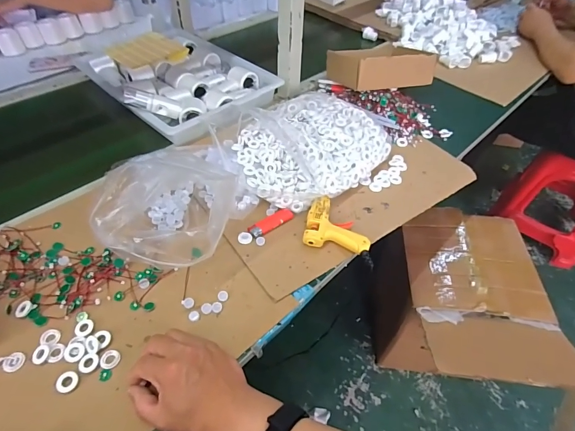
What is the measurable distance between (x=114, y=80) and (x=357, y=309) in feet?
3.47

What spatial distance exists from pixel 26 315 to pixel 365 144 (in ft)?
1.98

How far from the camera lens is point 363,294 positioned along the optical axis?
1.32 m

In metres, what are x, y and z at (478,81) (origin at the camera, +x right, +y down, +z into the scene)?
(0.547, -0.382, 0.985)

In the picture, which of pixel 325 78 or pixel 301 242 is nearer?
pixel 301 242

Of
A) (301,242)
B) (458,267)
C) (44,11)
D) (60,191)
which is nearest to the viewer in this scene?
(301,242)

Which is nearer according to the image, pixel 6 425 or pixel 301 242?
pixel 6 425

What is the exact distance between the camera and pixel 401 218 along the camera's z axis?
0.61m

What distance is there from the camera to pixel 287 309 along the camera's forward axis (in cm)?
49.1

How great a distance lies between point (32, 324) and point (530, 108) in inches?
60.23

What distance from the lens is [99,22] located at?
1102mm

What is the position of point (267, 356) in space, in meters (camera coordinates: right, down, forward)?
(-0.064, 0.458, 1.118)

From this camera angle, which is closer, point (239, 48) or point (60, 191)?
point (60, 191)

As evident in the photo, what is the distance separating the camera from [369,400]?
106.8 centimetres

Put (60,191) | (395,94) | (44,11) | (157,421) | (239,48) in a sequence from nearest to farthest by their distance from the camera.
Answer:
1. (157,421)
2. (60,191)
3. (395,94)
4. (44,11)
5. (239,48)

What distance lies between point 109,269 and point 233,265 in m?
0.18

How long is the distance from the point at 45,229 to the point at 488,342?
895 mm

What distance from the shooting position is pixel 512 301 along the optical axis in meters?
0.84

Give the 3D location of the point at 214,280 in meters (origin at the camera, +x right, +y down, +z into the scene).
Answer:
(-0.108, 0.097, 0.516)

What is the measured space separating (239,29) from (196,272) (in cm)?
104.0

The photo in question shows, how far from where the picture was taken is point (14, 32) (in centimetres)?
96.9

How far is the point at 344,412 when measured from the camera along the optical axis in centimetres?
104.9

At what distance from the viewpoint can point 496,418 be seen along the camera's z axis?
105.4 cm
